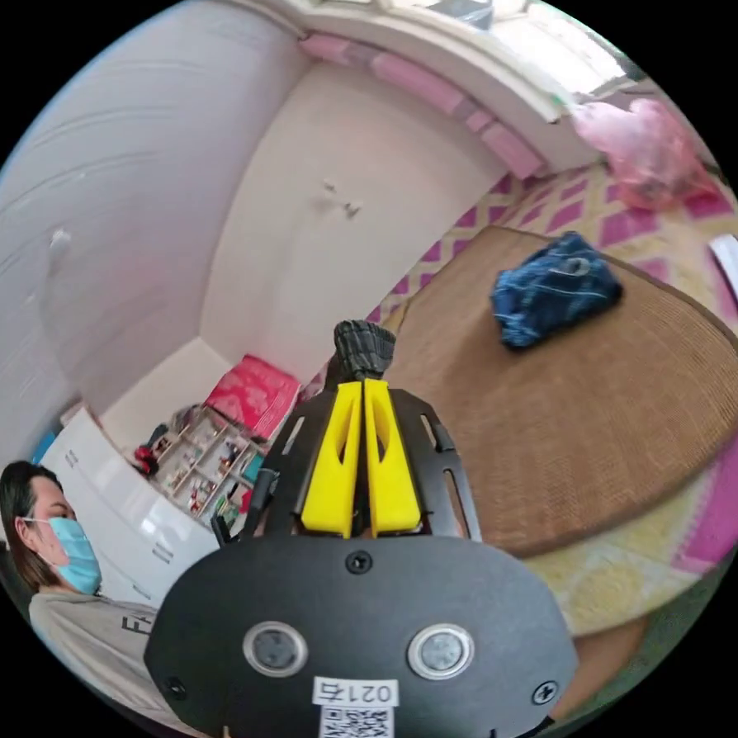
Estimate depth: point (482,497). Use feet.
0.9 ft
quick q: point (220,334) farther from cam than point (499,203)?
yes
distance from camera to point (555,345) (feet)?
1.2 ft
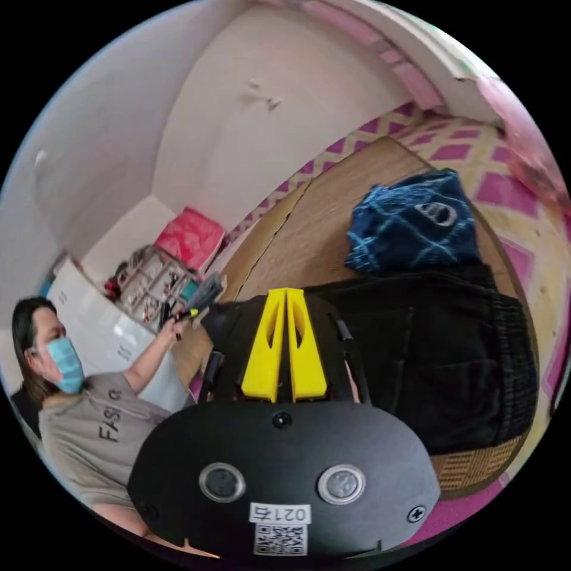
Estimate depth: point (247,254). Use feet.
4.9 ft
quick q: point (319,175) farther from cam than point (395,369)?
yes
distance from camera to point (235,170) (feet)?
6.8 ft
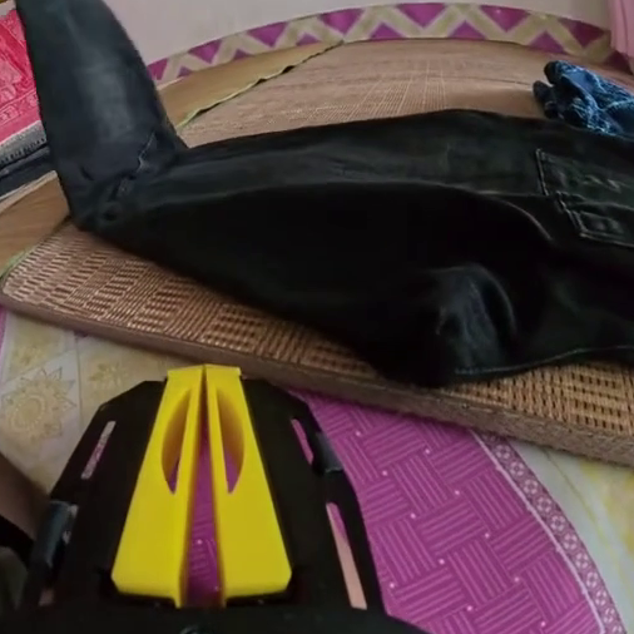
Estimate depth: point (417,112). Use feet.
1.8 ft
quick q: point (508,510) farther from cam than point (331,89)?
no
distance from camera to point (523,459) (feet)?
0.6 ft
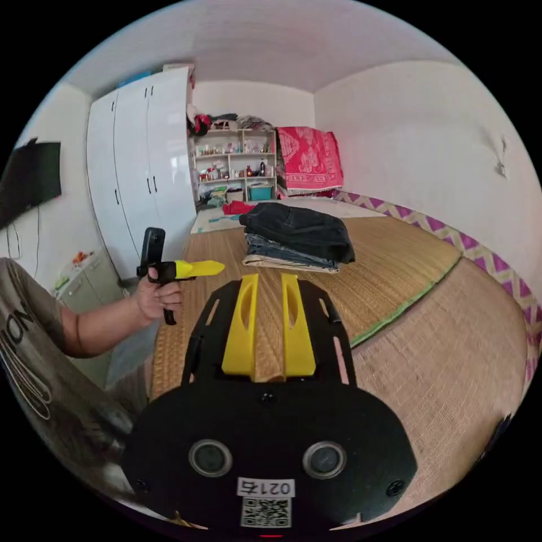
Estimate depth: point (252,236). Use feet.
2.2 ft
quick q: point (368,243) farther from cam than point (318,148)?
no
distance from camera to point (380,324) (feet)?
1.4 ft
